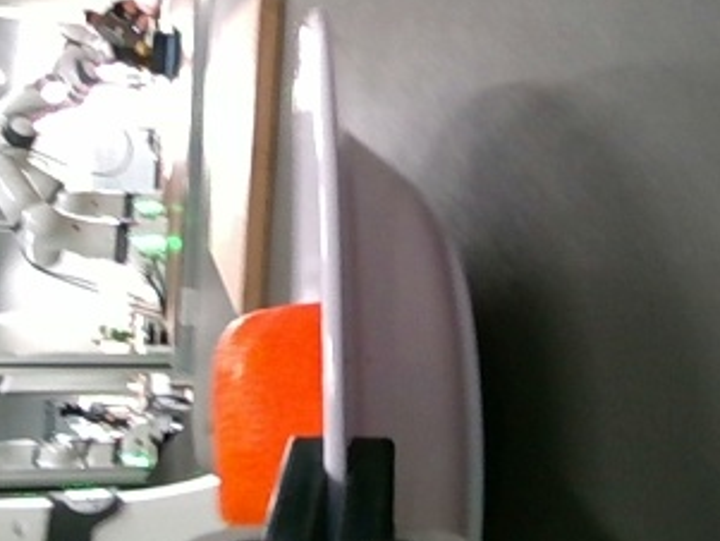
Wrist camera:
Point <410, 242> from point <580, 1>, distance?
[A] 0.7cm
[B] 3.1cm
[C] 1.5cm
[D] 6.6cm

D

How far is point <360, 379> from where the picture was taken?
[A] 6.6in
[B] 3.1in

A

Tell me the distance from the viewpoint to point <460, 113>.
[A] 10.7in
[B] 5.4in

A

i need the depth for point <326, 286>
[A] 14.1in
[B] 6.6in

B

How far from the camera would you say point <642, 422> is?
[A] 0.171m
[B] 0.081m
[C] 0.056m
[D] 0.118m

A

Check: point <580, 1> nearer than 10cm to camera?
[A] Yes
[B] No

B

